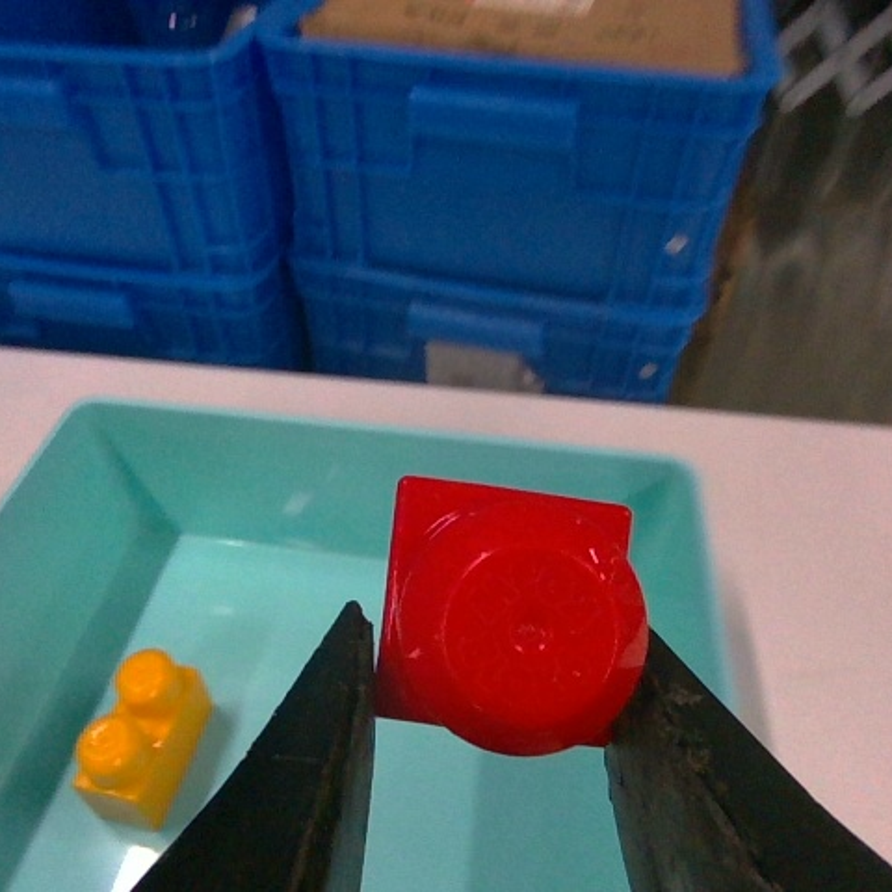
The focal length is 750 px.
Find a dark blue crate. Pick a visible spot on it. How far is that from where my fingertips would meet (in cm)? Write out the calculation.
Where the fingertips would meet: at (478, 634), depth ≈ 10.1 cm
Dark blue crate: at (374, 320), depth ≈ 59.5 cm
Forward = object depth - fingertip depth = 59.5 - 10.1 = 49.4 cm
Right of the fingertips ≈ -3.9 cm
Down from the fingertips ≈ -13.9 cm
Total distance = √(forward² + right² + down²) = √(49.4² + (-3.9)² + (-13.9)²) = 51.5 cm
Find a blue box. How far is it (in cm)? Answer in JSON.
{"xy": [26, 301], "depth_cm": 59.1}
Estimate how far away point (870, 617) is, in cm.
40.8
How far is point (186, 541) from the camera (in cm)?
43.8
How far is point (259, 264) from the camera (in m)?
0.562
